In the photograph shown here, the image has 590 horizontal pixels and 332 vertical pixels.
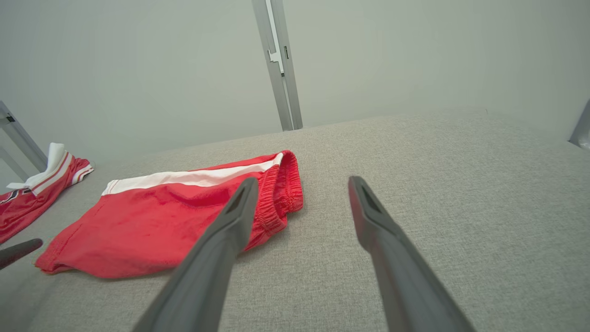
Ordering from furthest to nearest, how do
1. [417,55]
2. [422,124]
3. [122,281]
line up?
1. [417,55]
2. [422,124]
3. [122,281]

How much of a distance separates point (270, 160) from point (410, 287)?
9.70 inches

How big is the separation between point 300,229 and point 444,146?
0.829ft

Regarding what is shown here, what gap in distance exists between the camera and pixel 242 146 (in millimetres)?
456

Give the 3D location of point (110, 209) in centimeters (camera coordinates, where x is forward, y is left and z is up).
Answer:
(31.6, 26.2, -6.3)

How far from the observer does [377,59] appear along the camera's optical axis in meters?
0.679

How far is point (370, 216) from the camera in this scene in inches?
3.29

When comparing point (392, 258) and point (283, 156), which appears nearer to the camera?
point (392, 258)

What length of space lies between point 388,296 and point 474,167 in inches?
11.91

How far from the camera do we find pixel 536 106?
72.7 cm

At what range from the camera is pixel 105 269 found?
231 mm

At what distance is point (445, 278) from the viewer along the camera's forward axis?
0.610 ft

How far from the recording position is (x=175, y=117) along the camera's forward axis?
787 millimetres

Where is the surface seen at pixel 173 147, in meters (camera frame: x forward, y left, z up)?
(0.847, 0.454, 0.066)

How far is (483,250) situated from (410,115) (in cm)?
32.7

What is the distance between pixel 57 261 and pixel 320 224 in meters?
0.311

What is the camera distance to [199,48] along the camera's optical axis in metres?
0.672

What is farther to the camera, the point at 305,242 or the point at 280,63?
the point at 280,63

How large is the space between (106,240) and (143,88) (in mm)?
656

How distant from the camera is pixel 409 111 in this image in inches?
29.71

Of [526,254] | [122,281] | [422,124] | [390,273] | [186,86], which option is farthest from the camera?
[186,86]

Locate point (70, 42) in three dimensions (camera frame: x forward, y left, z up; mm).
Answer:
(659, 689, 380)

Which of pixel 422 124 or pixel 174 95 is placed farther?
pixel 174 95
